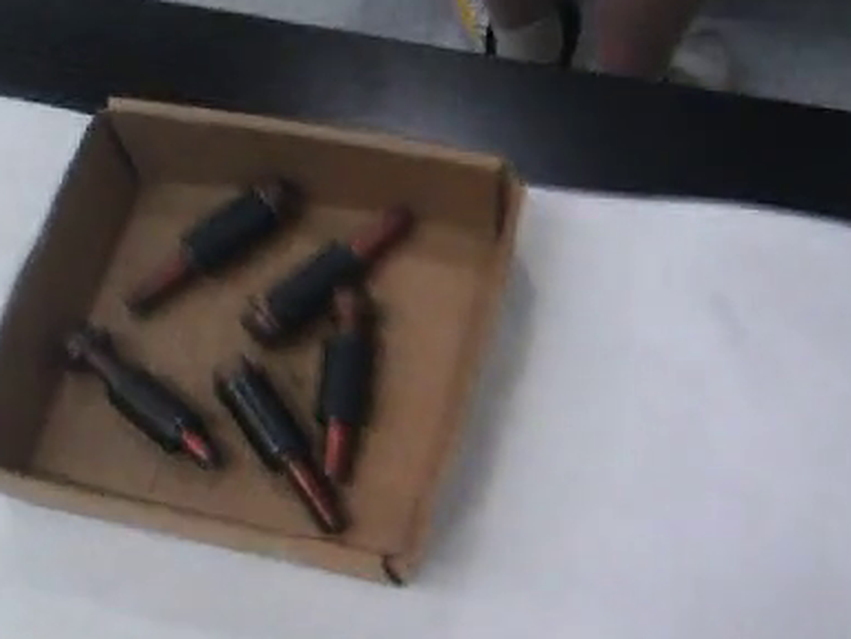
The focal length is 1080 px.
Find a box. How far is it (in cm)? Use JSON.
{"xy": [169, 514], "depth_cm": 34.9}
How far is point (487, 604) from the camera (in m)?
0.370
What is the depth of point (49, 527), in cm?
39.5
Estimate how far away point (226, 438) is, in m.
0.399
